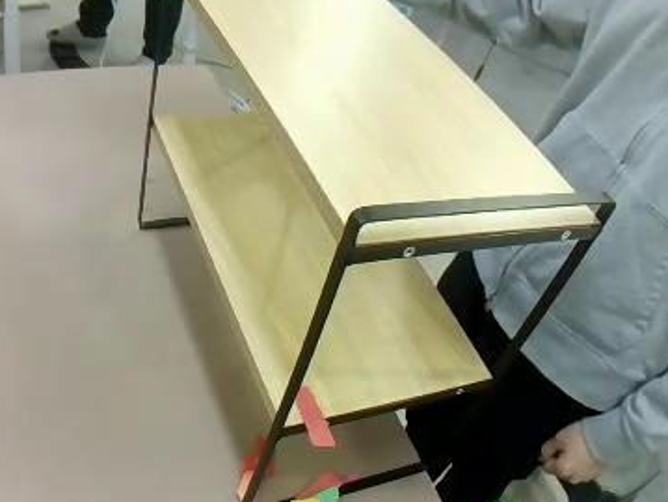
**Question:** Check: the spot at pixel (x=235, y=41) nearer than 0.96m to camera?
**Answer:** yes

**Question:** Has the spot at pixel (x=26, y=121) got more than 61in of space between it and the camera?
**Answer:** no

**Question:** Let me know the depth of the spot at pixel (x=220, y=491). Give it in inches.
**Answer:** 22.9

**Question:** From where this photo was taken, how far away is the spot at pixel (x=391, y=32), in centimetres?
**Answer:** 57.5

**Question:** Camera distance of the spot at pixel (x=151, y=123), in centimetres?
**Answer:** 70.6

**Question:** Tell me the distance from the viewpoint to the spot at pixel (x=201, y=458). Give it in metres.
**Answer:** 0.602

